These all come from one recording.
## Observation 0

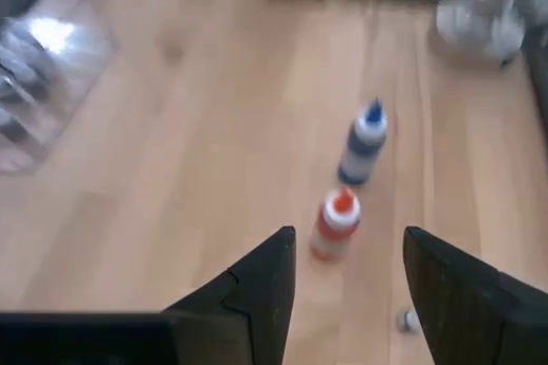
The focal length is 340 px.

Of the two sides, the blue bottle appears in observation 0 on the right.
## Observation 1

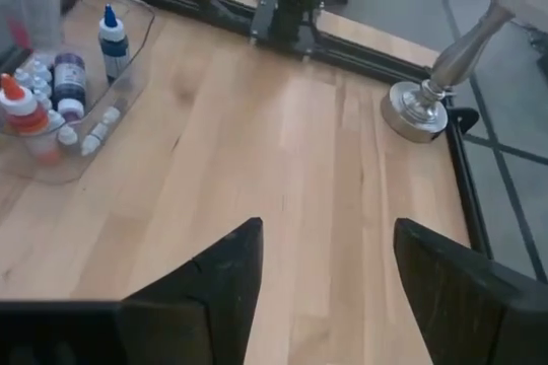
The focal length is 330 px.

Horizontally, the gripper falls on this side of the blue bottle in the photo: right
